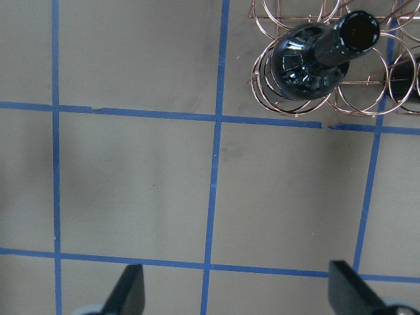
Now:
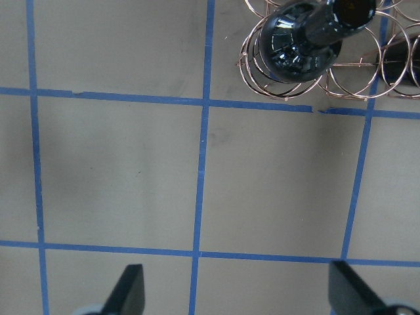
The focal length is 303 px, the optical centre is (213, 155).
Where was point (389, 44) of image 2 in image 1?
[396, 64]
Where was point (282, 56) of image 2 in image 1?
[292, 75]
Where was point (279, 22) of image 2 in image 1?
[290, 44]
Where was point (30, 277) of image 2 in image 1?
[45, 287]
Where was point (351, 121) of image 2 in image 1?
[360, 137]
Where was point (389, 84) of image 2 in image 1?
[397, 101]
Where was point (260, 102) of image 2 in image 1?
[270, 118]
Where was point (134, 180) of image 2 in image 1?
[149, 192]
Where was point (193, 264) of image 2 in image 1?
[204, 276]
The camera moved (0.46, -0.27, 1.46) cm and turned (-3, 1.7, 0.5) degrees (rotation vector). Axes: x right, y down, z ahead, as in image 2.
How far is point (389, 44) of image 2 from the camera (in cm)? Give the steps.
Same point in image 1: (396, 64)
Lens distortion: small
With the camera's turn undone = (396, 64) rotated by (3, -1.7, -0.5) degrees = (386, 47)
Shift in x = 386 - 389 = -3 px, too small to triangulate
Estimated depth ≈ 35.9 cm
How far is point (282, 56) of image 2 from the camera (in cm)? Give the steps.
Same point in image 1: (292, 75)
Lens distortion: small
With the camera's turn undone = (292, 75) rotated by (3, -1.7, -0.5) degrees = (283, 58)
Shift in y = 58 - 56 = 2 px, too small to triangulate
Estimated depth ≈ 26.2 cm
